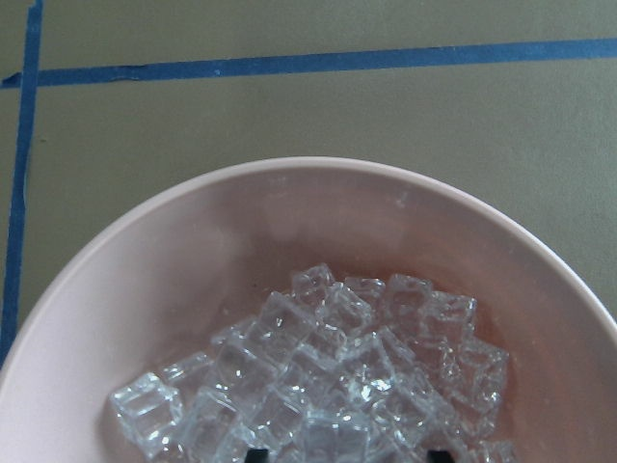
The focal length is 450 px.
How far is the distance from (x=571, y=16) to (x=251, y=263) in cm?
21.0

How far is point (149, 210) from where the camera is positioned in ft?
0.46

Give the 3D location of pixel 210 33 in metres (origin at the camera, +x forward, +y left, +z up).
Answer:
(0.253, 0.056, 0.112)

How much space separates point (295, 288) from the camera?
19.9 centimetres

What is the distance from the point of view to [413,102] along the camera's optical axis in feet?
0.78

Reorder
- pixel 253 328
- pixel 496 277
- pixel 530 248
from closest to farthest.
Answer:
pixel 530 248
pixel 496 277
pixel 253 328

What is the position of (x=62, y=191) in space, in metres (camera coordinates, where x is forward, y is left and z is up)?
(0.252, 0.140, 0.022)

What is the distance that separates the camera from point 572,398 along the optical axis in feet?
0.49

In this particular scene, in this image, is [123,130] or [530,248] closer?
[530,248]

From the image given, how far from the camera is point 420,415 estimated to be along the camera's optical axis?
176 mm

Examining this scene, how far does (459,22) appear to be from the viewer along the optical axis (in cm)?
23.9

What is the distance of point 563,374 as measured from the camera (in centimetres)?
15.2

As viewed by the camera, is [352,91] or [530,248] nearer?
[530,248]

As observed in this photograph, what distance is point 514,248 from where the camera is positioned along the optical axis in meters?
0.14

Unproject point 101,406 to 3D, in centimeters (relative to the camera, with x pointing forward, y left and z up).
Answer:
(17.7, 8.3, -7.0)

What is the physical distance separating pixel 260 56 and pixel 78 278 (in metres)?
0.16

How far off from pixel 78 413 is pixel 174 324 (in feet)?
0.16

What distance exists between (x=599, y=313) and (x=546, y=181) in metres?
0.12

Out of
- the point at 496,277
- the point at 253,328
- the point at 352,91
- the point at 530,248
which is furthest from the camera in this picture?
the point at 352,91

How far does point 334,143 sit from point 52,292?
0.15 m

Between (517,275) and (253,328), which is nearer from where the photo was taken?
(517,275)

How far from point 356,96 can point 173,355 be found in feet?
0.52

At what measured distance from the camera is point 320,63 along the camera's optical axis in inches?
9.62
